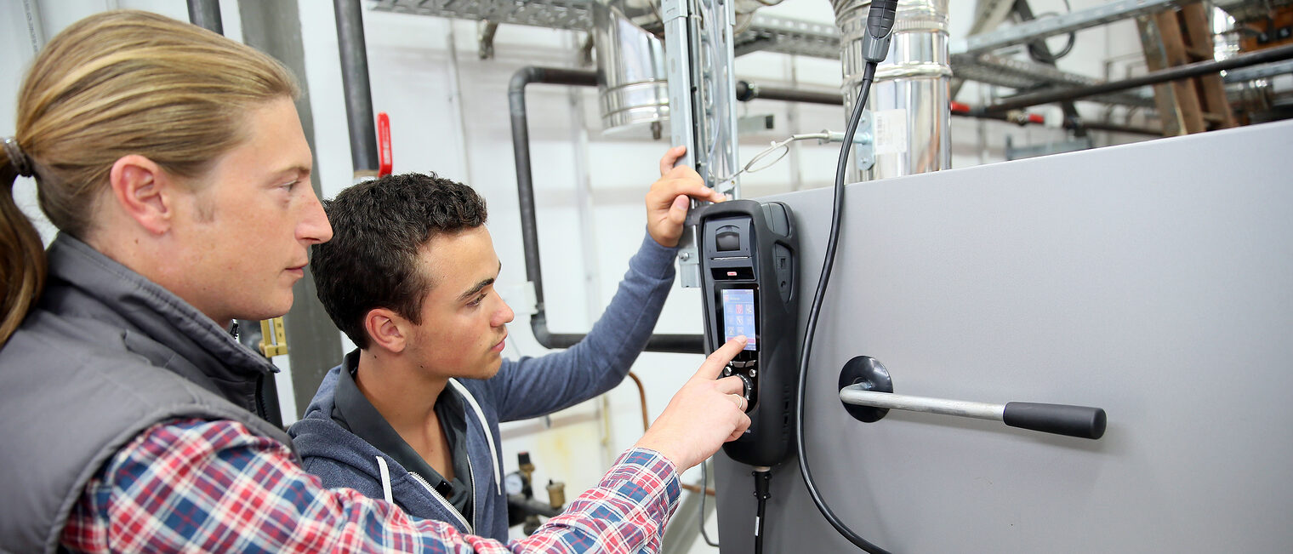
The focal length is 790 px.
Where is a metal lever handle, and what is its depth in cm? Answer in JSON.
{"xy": [1021, 416], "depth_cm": 68.4}
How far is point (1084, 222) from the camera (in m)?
0.660
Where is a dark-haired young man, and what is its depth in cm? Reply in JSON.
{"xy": [454, 345], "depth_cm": 102.0}
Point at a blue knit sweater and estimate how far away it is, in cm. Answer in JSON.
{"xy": [497, 405], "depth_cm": 124.5}
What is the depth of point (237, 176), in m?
0.700
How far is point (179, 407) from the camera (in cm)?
58.8
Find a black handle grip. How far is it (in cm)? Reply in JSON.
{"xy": [1056, 419], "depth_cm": 66.7}
